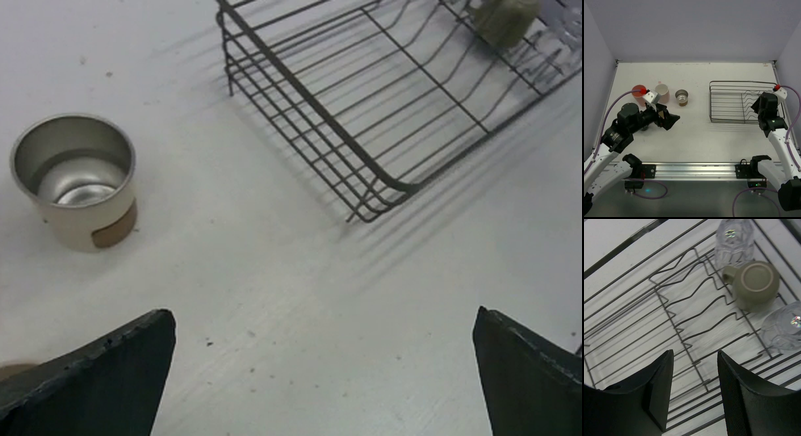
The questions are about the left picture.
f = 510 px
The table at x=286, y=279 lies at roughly 43.7 centimeters from the camera.
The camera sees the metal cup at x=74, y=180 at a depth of 41.1 centimeters.
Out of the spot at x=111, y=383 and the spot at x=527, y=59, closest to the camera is the spot at x=111, y=383.
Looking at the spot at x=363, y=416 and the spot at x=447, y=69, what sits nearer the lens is the spot at x=363, y=416.
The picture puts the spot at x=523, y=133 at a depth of 57.7 centimeters.
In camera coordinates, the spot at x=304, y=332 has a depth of 41.6 centimeters.
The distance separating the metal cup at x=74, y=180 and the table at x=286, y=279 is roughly 18.2 centimeters.
